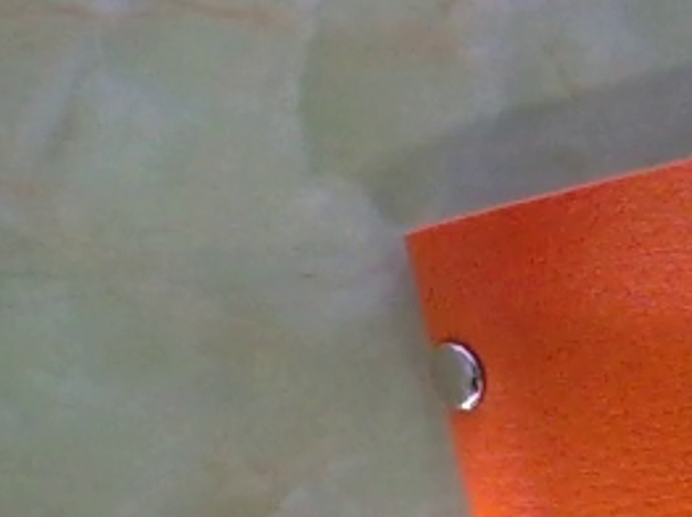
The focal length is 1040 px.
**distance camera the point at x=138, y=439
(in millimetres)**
approximately 102 millimetres

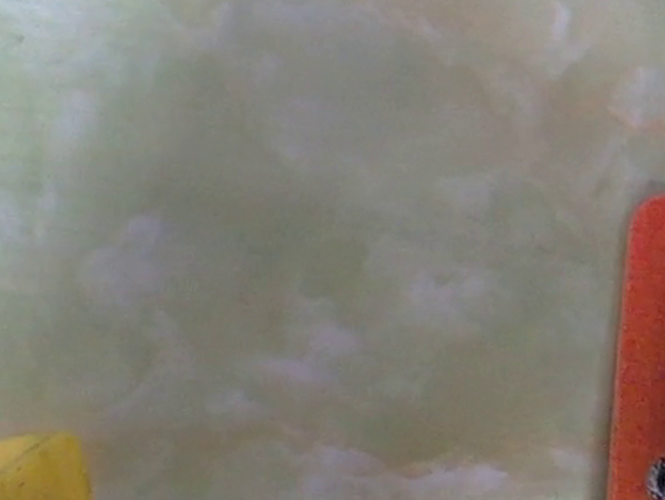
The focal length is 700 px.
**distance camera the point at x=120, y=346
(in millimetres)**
approximately 109 millimetres

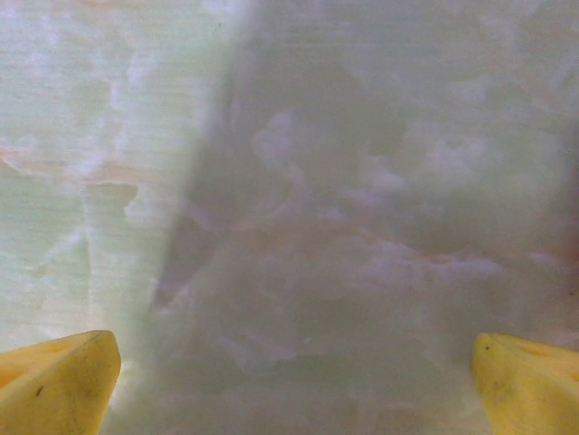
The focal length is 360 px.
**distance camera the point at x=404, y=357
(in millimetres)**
approximately 97 millimetres

